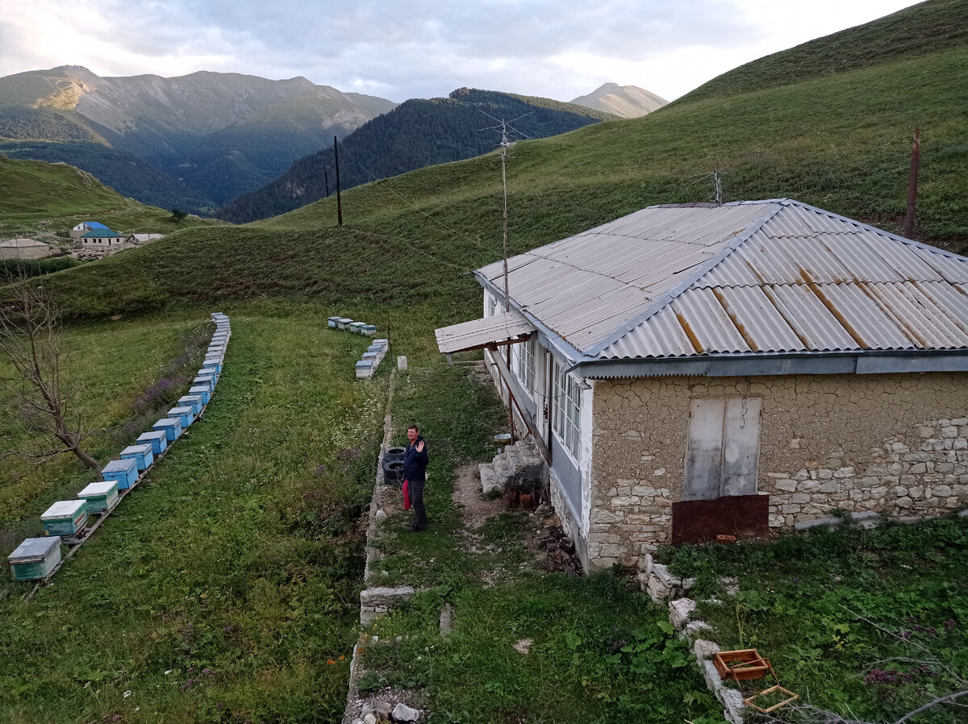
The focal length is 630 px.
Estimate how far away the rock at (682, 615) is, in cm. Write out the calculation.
Opposite edges: (682, 597), (682, 628)
True size ≈ 31.4 cm
Apparent size = 628 - 597 = 31 px
Distance = focal length · true size / apparent size = 630 · 31.4 / 31 = 638.1 cm
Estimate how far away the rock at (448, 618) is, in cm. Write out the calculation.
Opposite edges: (448, 602), (445, 637)
True size ≈ 38.9 cm
Apparent size = √((448 - 445)² + (637 - 602)²) = 35 px
Distance = focal length · true size / apparent size = 630 · 38.9 / 35 = 700.2 cm
